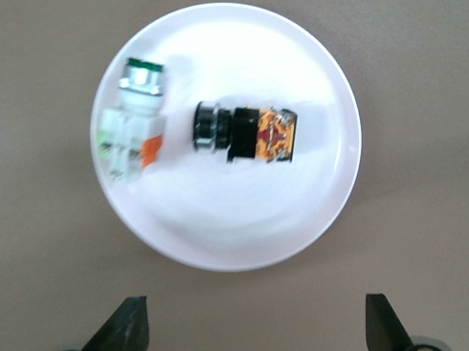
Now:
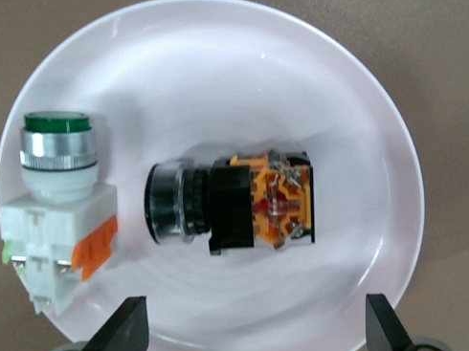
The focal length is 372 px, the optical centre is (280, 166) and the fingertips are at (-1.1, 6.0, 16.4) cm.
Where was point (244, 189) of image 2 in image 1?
[254, 122]
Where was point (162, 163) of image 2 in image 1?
[205, 101]
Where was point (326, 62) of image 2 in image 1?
[314, 57]
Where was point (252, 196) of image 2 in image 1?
[258, 127]
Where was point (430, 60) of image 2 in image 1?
[377, 67]
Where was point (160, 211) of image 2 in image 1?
[203, 128]
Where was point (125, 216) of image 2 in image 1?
[169, 137]
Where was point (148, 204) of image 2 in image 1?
[196, 123]
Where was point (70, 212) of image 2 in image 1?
[147, 119]
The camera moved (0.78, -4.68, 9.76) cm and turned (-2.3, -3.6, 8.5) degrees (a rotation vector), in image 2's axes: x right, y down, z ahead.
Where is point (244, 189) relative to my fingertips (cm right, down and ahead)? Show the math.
In image 1: (254, 122)
Lens distortion: small
Corrected for the turn = (254, 122) rotated by (2.3, 3.6, -8.5) degrees = (270, 110)
Parallax in y = 110 - 189 = -79 px
Pixels from centre = 110 - 166 = -56 px
Depth = (focal length × move down - pixels from centre × move ahead) / parallax = (372 × (-4.68) - (-56) × 9.76) / (-79) = (-1740.96 - (-546.56)) / (-79) = -1194.4 / (-79) = 15.1 cm
Right of the camera = (x - centre x) × depth / focal length = (244 - 280) × 15.1 / 372 = -1.5 cm
Down from the camera = (y - centre y) × depth / focal length = (189 - 166) × 15.1 / 372 = 0.9 cm
Offset = (right, down, depth) - fingertips = (-1.5, 0.9, 15.1) - (-1.1, 6.0, 16.4) = (-0.4, -5.1, -1.3) cm
Between the fingers? no
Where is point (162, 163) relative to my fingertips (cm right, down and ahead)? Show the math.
In image 1: (205, 101)
Lens distortion: small
Corrected for the turn = (205, 101) rotated by (2.3, 3.6, -8.5) degrees = (219, 96)
Parallax in y = 96 - 163 = -67 px
Pixels from centre = 96 - 166 = -70 px
Depth = (focal length × move down - pixels from centre × move ahead) / parallax = (372 × (-4.68) - (-70) × 9.76) / (-67) = (-1740.96 - (-683.2)) / (-67) = -1057.76 / (-67) = 15.8 cm
Right of the camera = (x - centre x) × depth / focal length = (162 - 280) × 15.8 / 372 = -5.0 cm
Down from the camera = (y - centre y) × depth / focal length = (163 - 166) × 15.8 / 372 = -0.1 cm
Offset = (right, down, depth) - fingertips = (-5.0, -0.1, 15.8) - (-1.1, 6.0, 16.4) = (-3.9, -6.1, -0.6) cm
Between the fingers? no
